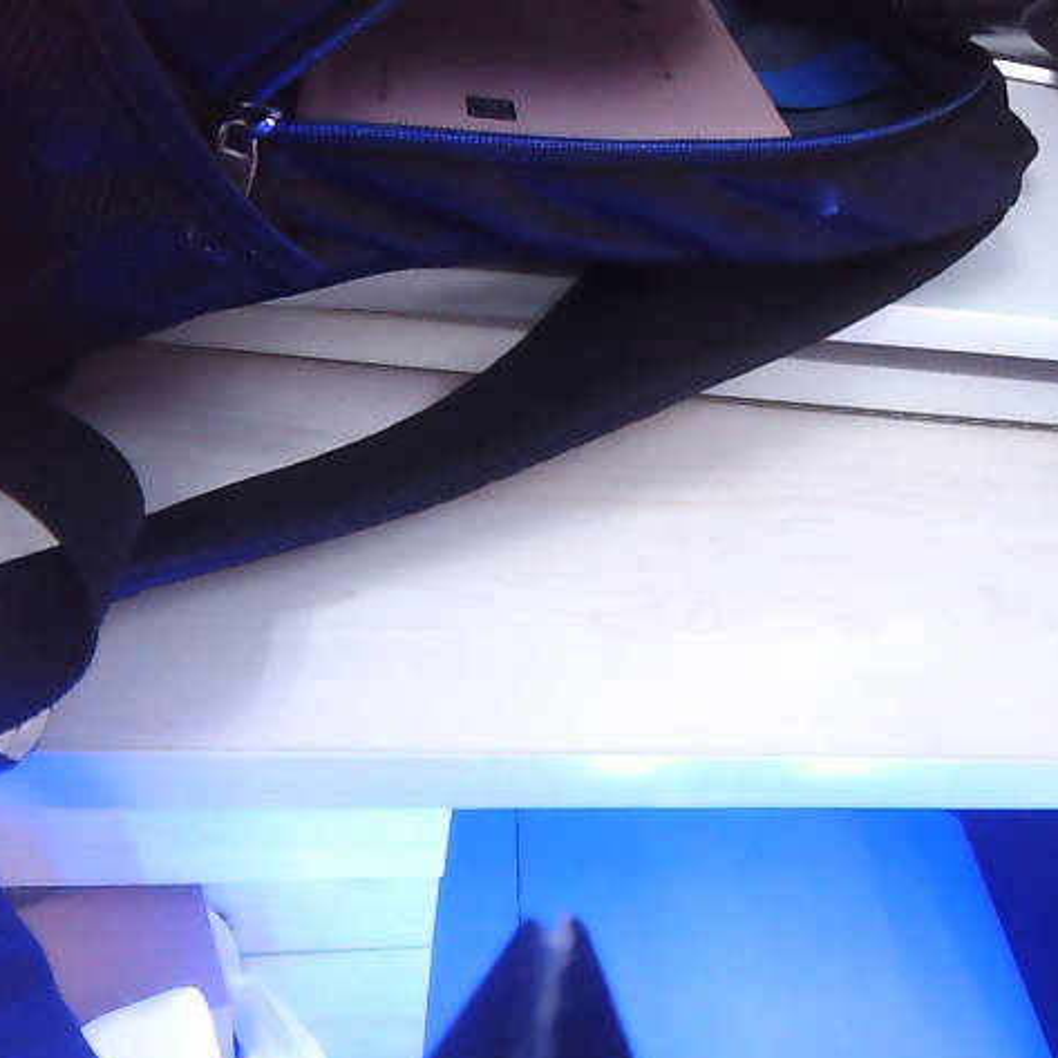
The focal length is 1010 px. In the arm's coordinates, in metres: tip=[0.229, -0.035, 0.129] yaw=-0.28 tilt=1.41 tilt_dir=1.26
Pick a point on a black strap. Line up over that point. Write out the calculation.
Black strap: at (479, 426)
Where the gripper would land: below the picture
Gap right in the picture ≈ -0.031 m
Gap up in the picture ≈ 0.211 m
Picture right, in the arm's axes = (cos(yaw), sin(yaw)) = (cos(-0.28), sin(-0.28)) = (0.961, -0.276)
Picture up, in the arm's axes = (-sin(yaw), cos(yaw)) = (0.276, 0.961)
Move = gap right * picture right + gap up * picture up = -0.031 * (0.961, -0.276) + 0.211 * (0.276, 0.961) = (0.028, 0.211) m
New position = tip + move = (0.229, -0.035) + (0.028, 0.211) = (0.257, 0.176) m
Distance to move = sqrt(0.028^2 + 0.211^2) = 0.213 m
Lined up before the move (within 0.02 m)? 0.213 >= 0.02, so no
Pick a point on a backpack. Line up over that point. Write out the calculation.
Backpack: at (663, 193)
Where the gripper would land: below the picture
Gap right in the picture ≈ 0.010 m
Gap up in the picture ≈ 0.231 m
Picture right, in the arm's axes = (cos(yaw), sin(yaw)) = (cos(-0.28), sin(-0.28)) = (0.961, -0.276)
Picture up, in the arm's axes = (-sin(yaw), cos(yaw)) = (0.276, 0.961)
Move = gap right * picture right + gap up * picture up = 0.010 * (0.961, -0.276) + 0.231 * (0.276, 0.961) = (0.073, 0.219) m
New position = tip + move = (0.229, -0.035) + (0.073, 0.219) = (0.302, 0.184) m
Distance to move = sqrt(0.073^2 + 0.219^2) = 0.231 m
Lined up before the move (within 0.02 m)? 0.231 >= 0.02, so no
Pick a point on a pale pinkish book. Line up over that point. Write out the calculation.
Pale pinkish book: at (529, 68)
Where the gripper would land: below the picture
Gap right in the picture ≈ -0.037 m
Gap up in the picture ≈ 0.321 m
Picture right, in the arm's axes = (cos(yaw), sin(yaw)) = (cos(-0.28), sin(-0.28)) = (0.961, -0.276)
Picture up, in the arm's axes = (-sin(yaw), cos(yaw)) = (0.276, 0.961)
Move = gap right * picture right + gap up * picture up = -0.037 * (0.961, -0.276) + 0.321 * (0.276, 0.961) = (0.053, 0.319) m
New position = tip + move = (0.229, -0.035) + (0.053, 0.319) = (0.282, 0.284) m
Distance to move = sqrt(0.053^2 + 0.319^2) = 0.323 m
Lined up before the move (within 0.02 m)? 0.323 >= 0.02, so no
